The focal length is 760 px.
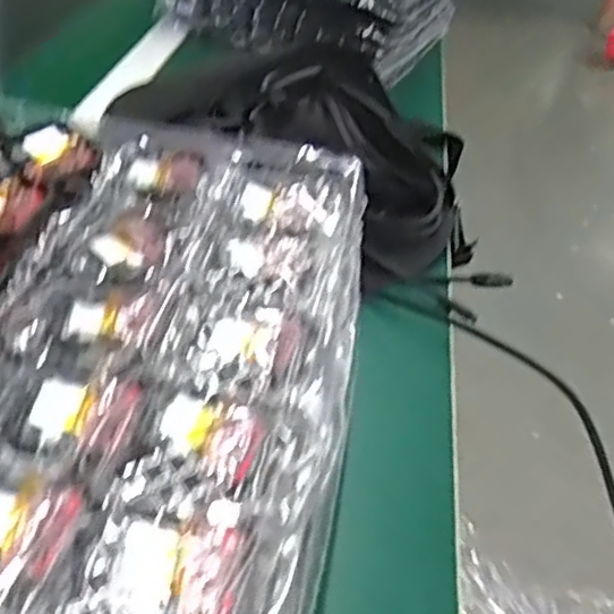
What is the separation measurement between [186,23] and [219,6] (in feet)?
0.16

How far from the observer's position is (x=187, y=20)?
87.9 centimetres

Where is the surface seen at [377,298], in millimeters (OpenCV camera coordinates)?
(47, -6, 509)

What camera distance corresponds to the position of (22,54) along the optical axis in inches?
55.14

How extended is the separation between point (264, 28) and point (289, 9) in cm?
3.9

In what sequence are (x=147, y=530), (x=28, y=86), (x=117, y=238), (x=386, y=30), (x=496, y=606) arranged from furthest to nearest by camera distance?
(x=28, y=86), (x=496, y=606), (x=386, y=30), (x=117, y=238), (x=147, y=530)

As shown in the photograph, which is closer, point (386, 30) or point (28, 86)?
point (386, 30)

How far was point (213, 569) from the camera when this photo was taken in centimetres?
22.2

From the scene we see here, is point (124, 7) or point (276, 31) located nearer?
point (276, 31)

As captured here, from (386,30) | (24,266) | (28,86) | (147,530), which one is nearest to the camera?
(147,530)

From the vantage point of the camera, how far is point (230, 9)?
2.798 feet

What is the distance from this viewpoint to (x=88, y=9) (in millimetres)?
1323

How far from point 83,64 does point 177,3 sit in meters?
0.59

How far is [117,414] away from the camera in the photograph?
0.811 ft

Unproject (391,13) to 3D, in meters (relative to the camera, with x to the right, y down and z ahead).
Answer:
(0.088, -0.306, 0.786)

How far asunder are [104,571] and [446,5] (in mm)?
915

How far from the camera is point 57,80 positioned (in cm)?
142.0

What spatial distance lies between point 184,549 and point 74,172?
19.4cm

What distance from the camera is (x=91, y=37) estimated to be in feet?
4.44

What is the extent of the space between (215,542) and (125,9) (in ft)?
4.12

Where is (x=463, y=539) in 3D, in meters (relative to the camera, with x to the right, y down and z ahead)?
(0.242, 0.359, 1.207)

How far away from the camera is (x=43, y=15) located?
4.425 ft

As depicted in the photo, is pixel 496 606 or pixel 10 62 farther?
pixel 10 62
